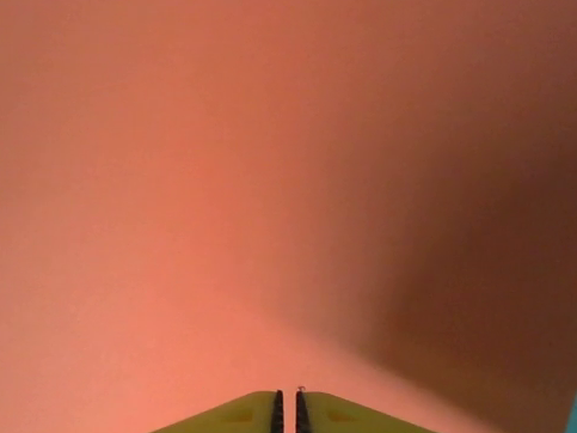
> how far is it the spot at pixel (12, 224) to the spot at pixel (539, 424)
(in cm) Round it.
approximately 16 centimetres
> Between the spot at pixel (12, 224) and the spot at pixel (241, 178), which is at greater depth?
the spot at pixel (12, 224)
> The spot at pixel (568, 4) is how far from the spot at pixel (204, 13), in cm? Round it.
approximately 8 centimetres
